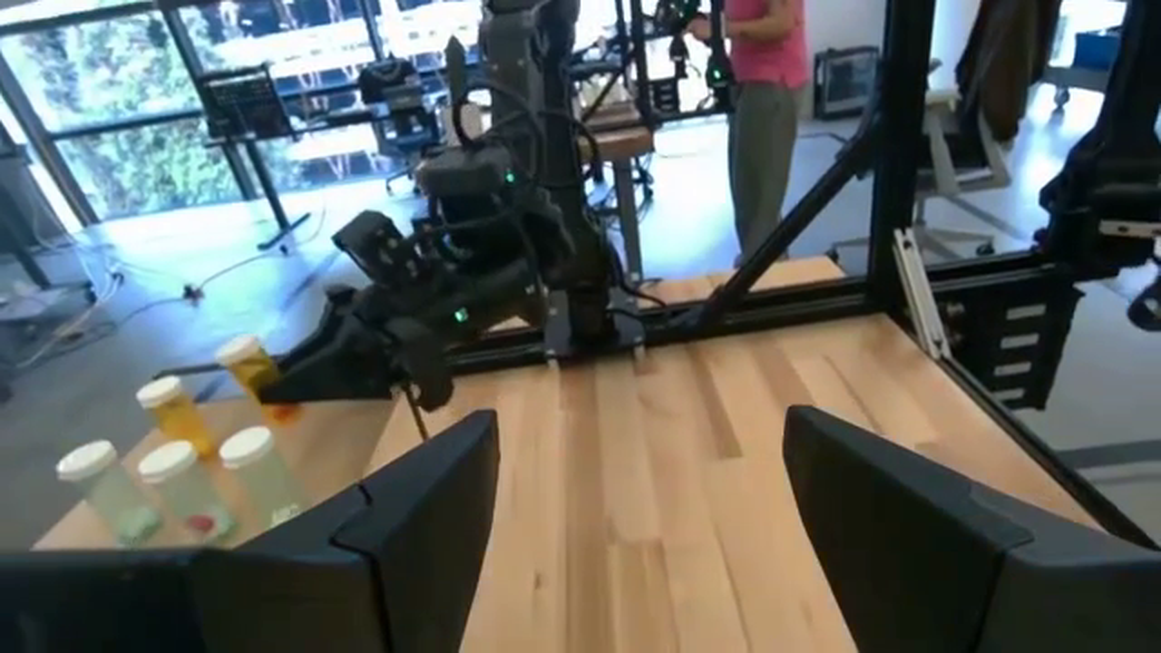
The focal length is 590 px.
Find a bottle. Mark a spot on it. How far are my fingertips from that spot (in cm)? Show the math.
Where the fingertips would meet: pixel (641, 434), depth ≈ 11.0 cm
Bottle: pixel (171, 472), depth ≈ 31.4 cm
Ahead = object depth − fingertip depth = 31.4 − 11.0 = 20.4 cm
Right of the fingertips ≈ -23.4 cm
Down from the fingertips ≈ 5.7 cm
Total distance = √(ahead² + right² + down²) = √(20.4² + (-23.4)² + 5.7²) = 31.6 cm
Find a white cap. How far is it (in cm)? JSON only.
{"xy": [86, 461], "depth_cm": 32.6}
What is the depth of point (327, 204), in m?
3.898
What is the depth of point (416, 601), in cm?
6.9
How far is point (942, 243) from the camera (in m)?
2.513
